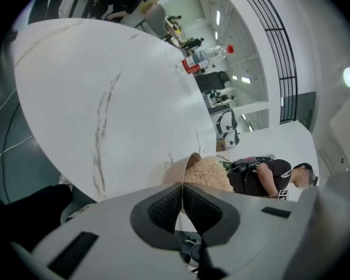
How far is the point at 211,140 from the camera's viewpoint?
52.7 cm

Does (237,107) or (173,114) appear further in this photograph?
(237,107)

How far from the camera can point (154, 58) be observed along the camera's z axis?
19.3 centimetres

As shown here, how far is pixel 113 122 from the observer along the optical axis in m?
0.101

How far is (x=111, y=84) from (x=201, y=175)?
0.183 meters

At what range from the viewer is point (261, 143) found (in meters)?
1.890

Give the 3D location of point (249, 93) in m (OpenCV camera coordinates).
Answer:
(3.419, -2.180, 3.050)

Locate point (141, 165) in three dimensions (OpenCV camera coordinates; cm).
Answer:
(-4.9, 3.8, 12.4)

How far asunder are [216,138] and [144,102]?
2.151ft

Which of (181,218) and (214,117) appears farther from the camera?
(214,117)

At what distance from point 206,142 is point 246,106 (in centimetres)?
300.2

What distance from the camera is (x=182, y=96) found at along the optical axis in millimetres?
296

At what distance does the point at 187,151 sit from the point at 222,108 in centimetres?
228.4

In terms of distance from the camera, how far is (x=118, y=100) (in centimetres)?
10.9

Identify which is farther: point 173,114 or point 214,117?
point 214,117

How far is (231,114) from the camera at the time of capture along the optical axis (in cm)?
183.2

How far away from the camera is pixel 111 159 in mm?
92

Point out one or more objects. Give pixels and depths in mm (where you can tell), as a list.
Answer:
- scrubber [208, 173]: 119 mm
- bowl [179, 171]
